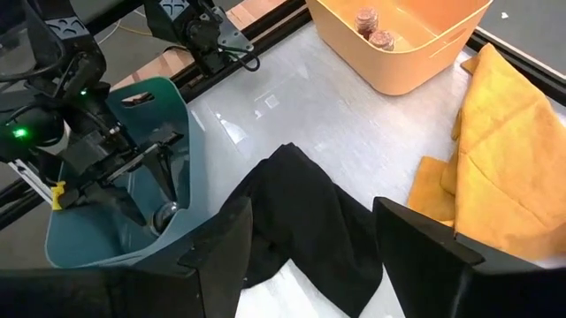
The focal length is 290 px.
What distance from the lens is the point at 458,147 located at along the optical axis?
1.248 ft

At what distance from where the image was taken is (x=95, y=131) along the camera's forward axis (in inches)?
14.22

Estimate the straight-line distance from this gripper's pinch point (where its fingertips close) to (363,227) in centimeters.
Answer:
29.8

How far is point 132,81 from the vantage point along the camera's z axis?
65.9 centimetres

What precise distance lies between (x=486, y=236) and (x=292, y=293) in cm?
24.4

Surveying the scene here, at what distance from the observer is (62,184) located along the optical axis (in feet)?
1.231

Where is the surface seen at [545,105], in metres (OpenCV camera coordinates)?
(0.335, -0.071, 0.370)

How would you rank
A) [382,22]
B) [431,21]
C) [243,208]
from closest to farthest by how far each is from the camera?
[243,208]
[431,21]
[382,22]

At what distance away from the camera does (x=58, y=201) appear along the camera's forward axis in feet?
1.236

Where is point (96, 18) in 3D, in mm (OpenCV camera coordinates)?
(-488, -362, 725)

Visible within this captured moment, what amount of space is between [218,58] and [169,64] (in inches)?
6.29

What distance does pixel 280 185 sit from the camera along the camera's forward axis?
0.402 m

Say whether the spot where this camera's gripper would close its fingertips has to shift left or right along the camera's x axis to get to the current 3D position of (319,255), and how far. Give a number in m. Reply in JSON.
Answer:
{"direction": "right", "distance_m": 0.031}

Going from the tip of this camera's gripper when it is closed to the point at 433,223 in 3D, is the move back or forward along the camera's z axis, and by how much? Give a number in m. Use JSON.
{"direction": "back", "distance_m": 0.028}

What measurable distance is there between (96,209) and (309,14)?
0.533 metres

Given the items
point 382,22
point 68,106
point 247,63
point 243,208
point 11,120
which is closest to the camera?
point 243,208

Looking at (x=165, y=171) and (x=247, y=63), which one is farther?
(x=247, y=63)

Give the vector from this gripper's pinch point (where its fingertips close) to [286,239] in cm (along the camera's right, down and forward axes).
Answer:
(-1.3, 8.8, 27.7)

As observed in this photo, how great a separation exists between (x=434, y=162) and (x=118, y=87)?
688mm

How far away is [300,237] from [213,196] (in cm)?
17.5

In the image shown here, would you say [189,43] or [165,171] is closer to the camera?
[165,171]

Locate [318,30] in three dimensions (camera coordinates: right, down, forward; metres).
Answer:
(0.059, -0.248, 0.545)

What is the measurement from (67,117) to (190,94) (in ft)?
0.759

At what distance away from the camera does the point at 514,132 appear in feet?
1.187

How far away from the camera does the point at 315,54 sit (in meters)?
0.555

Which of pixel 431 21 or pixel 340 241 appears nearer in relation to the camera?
pixel 340 241

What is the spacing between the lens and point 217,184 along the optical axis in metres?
0.484
